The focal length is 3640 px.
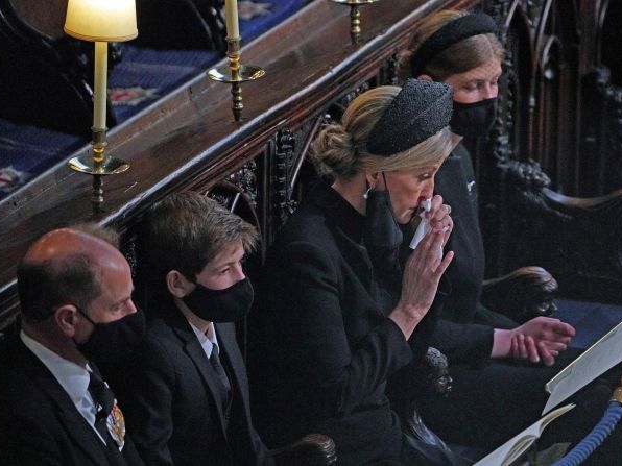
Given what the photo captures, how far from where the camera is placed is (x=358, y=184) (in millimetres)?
10156

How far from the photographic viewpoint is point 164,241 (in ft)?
30.0

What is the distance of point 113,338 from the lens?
8424 millimetres

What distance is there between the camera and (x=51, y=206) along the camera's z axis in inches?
386

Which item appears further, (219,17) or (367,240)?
(219,17)

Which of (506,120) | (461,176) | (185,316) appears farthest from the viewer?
(506,120)

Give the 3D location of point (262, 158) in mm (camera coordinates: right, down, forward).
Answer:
(-139, -213, 10446)

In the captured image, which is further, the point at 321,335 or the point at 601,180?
the point at 601,180

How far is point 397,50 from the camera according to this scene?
38.8 feet

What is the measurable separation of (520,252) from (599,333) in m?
1.26

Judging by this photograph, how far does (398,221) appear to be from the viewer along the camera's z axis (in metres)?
10.3

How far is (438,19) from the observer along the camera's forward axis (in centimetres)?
1137

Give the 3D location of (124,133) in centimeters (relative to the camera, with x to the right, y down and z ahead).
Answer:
(-56, -30, 1089)

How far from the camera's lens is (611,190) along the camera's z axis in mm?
16058

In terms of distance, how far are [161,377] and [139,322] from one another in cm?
47

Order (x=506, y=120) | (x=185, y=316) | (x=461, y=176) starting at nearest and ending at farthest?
(x=185, y=316) → (x=461, y=176) → (x=506, y=120)

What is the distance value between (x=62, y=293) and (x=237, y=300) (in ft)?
3.39

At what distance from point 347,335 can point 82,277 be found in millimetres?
1989

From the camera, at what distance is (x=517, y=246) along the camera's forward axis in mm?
13622

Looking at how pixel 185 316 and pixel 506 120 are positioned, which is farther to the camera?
pixel 506 120

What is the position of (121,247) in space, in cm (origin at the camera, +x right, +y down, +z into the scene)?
(-47, 4, 911)

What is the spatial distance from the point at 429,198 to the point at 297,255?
1.42 feet

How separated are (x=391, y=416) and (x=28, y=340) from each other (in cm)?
244
